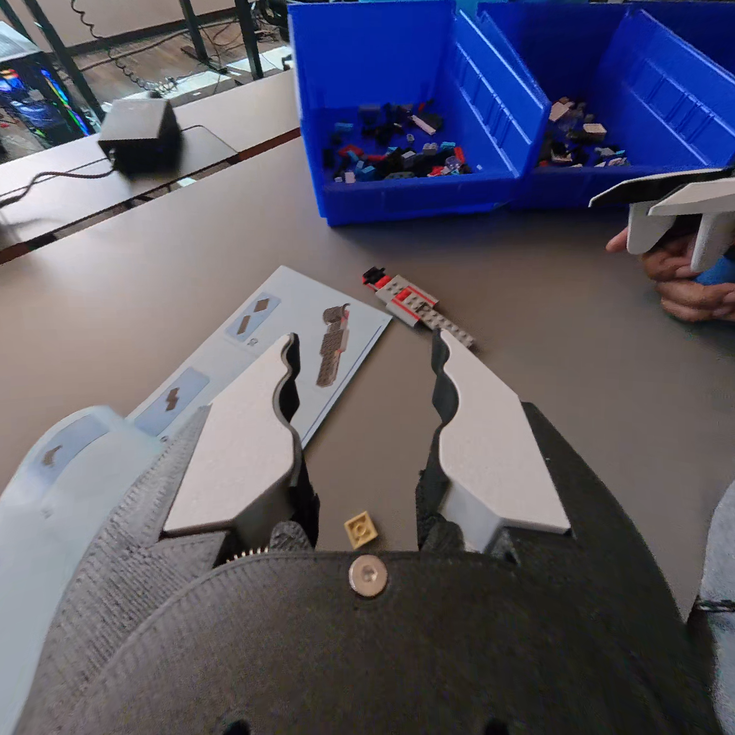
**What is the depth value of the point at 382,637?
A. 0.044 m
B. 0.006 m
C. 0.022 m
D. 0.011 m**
A

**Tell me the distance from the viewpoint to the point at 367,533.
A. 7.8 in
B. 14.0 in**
A

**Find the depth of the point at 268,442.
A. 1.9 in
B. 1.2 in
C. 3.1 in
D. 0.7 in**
C

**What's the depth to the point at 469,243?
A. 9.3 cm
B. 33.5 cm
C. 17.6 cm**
B

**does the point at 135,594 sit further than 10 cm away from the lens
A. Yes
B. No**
B

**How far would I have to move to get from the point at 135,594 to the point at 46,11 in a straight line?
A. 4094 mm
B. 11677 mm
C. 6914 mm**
A

